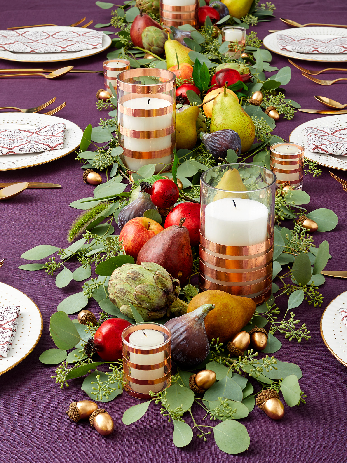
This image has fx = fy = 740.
How much distance lies between the red apple at x=138, y=234 and the glass candle holder at x=237, y=230, point to point (mm)?
Answer: approx. 166 mm
Would you mind estimating how wide the green pear at x=232, y=119 is (mm)?
Answer: approx. 77 mm
Verify: width of the green artichoke at x=145, y=291 > 100 mm? True or false?
Answer: false
Would the glass candle holder at x=237, y=230 go between two walls 200 mm apart? True or false?
Answer: true
teleop here, will the white pillar candle at x=146, y=360 fit between the pads at 70 mm open? True or false?
Answer: true
how big is the green pear at x=232, y=119 lengthwise
Use mm.
Answer: approx. 111 mm
What's the camera depth reading for the yellow pear at x=187, y=128 (mm)?
Answer: approx. 1377 mm
Is the white pillar candle at x=146, y=360 or is the green pear at x=232, y=119 the farther one from the camera?
Answer: the green pear
